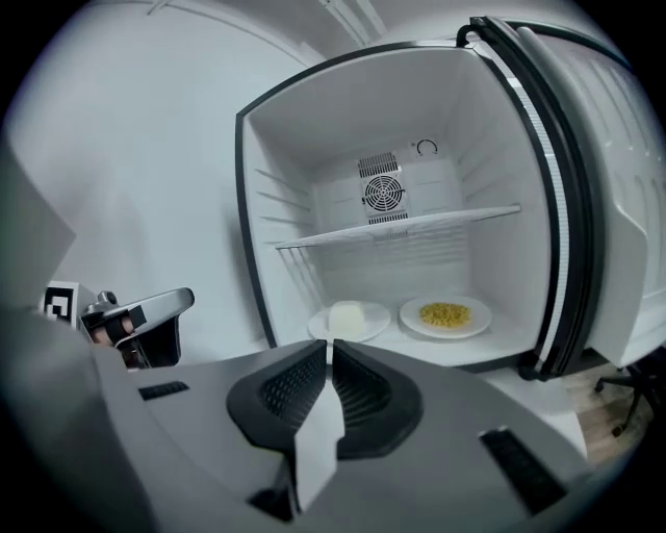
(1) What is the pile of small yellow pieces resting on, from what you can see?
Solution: The yellow pieces are on a round white plate.
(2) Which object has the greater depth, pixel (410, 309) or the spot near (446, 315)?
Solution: pixel (410, 309)
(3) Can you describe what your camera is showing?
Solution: An open white mini fridge with food on its floor stands in front of a gripper, with a white wall to the left and the fridge door swung open to the right.
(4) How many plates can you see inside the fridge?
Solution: Two plates
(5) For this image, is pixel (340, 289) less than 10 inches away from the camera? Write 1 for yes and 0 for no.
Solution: 0
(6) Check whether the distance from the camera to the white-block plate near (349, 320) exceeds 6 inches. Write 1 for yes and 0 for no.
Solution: 1
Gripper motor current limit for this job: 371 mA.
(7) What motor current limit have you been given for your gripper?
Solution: 371 mA
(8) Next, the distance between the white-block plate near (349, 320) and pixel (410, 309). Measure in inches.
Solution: 4.7 inches
